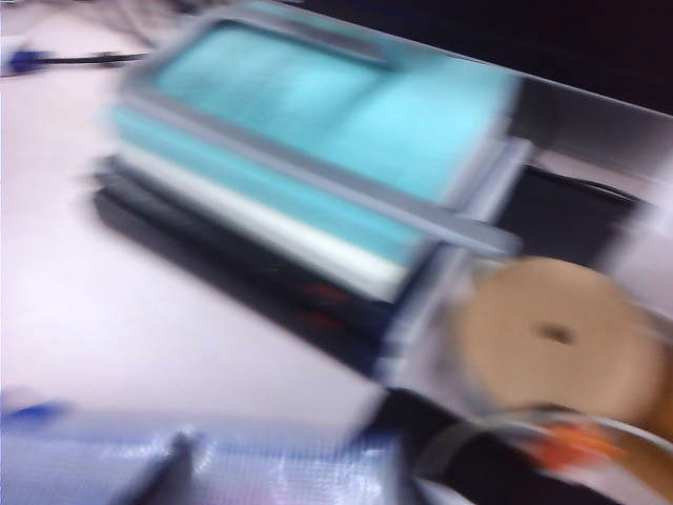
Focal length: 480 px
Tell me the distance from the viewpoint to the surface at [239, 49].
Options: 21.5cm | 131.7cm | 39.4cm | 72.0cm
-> 39.4cm
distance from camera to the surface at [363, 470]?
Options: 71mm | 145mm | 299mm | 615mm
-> 299mm
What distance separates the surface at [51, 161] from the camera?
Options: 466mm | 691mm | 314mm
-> 466mm
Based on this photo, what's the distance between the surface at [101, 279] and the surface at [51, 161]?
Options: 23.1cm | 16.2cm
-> 16.2cm
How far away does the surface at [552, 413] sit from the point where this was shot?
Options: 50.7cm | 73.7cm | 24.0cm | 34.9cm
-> 24.0cm
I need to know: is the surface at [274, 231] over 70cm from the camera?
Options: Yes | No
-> No
